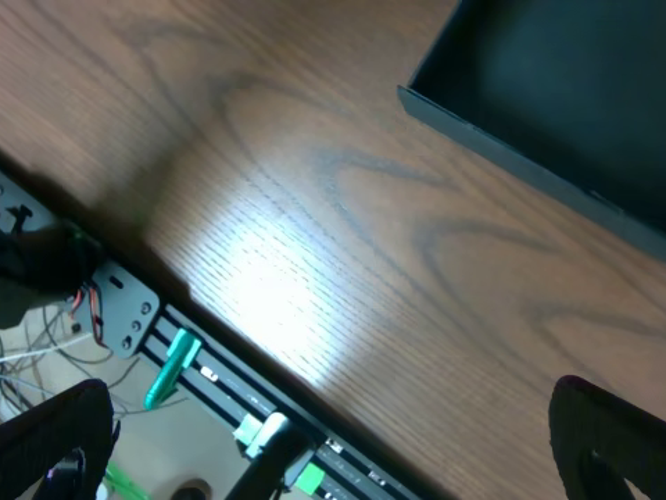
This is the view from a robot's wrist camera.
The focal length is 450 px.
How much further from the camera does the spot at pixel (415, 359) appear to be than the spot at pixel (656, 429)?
28 centimetres

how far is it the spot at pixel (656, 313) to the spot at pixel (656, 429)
30 centimetres

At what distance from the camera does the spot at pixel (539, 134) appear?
32 centimetres

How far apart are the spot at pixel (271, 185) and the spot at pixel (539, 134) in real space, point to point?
20 centimetres

